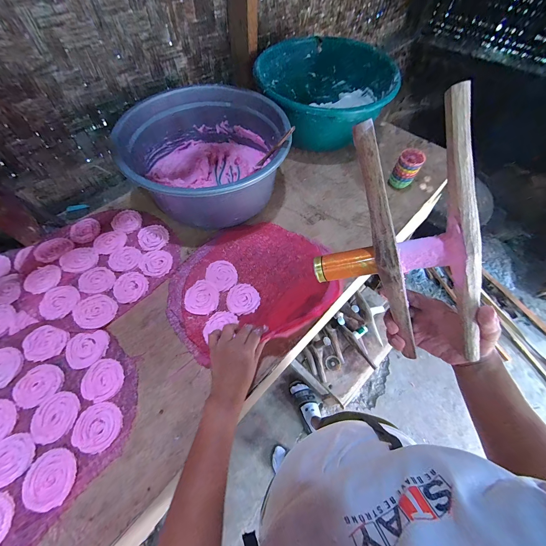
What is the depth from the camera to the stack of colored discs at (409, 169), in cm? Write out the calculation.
Opposite edges: (418, 149), (394, 188)
Actual size parallel to the image plane ≈ 13.0 cm
Size in pixels = √((418 - 394)² + (188 - 149)²) = 46 px
Focal length ≈ 250 px
Distance from the camera = focal length · actual size / size in pixels = 250 · 13.0 / 46 = 70.7 cm
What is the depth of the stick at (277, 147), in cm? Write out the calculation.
Opposite edges: (295, 127), (256, 169)
Actual size parallel to the image plane ≈ 13.3 cm
Size in pixels = √((295 - 256)² + (169 - 127)²) = 57 px
Distance from the camera = focal length · actual size / size in pixels = 250 · 13.3 / 57 = 58.3 cm
